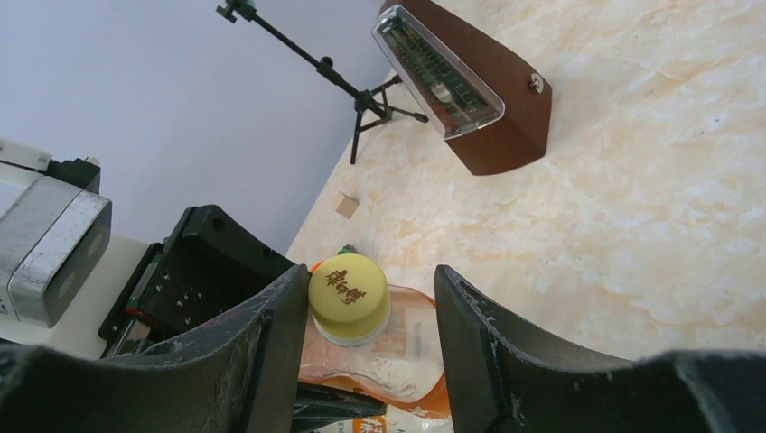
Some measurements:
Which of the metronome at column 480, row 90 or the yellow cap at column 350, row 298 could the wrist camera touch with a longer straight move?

the metronome

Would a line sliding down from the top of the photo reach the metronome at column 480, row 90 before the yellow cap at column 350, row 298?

yes

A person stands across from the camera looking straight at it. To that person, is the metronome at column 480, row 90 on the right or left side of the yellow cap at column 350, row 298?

left

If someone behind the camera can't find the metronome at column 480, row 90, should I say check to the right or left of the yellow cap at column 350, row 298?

right

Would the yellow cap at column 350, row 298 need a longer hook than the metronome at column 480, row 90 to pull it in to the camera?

no

